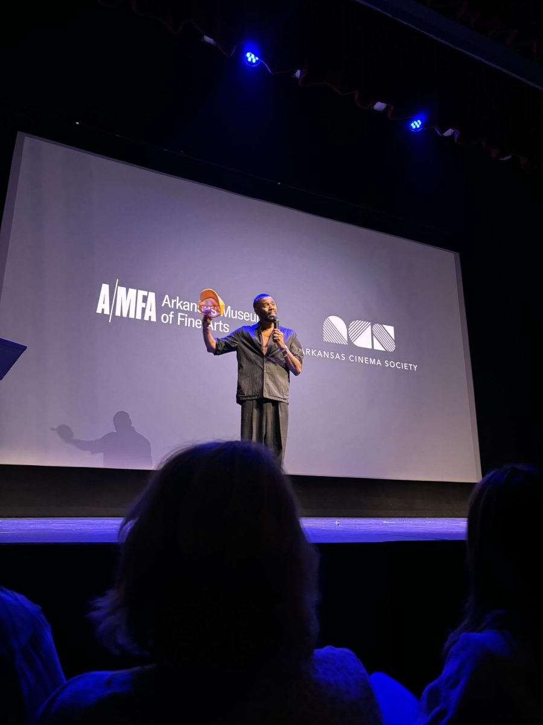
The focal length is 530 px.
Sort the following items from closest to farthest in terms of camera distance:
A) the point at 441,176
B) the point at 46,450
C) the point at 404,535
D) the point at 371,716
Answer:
the point at 371,716 → the point at 404,535 → the point at 46,450 → the point at 441,176

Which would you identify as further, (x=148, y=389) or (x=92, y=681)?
(x=148, y=389)

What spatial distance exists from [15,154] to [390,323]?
3619 mm

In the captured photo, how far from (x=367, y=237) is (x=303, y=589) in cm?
513

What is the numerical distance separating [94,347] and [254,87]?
2822mm

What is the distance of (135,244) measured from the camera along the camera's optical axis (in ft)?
14.3

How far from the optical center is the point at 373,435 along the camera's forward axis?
498cm

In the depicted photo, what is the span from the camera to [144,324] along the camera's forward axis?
428 cm

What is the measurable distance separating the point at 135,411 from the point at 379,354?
241 centimetres

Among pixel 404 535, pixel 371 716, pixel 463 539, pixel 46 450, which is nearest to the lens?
pixel 371 716

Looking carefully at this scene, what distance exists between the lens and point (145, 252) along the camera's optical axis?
4.39m

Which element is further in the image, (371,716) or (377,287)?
(377,287)

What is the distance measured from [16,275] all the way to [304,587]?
3.87 metres

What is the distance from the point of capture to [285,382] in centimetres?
357

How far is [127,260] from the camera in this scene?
14.1 feet

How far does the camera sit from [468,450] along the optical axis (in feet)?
18.0

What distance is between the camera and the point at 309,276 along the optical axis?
16.5 feet

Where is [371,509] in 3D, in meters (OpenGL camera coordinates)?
(0.95, -1.39, -4.97)

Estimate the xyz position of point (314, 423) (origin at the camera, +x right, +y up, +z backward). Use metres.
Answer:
(0.38, -0.55, -4.74)

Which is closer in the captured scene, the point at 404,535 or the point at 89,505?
the point at 404,535

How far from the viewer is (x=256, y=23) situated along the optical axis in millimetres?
2967

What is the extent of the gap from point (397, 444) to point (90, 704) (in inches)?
187

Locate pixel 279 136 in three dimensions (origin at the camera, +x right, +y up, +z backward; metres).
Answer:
(0.08, 2.18, -5.06)
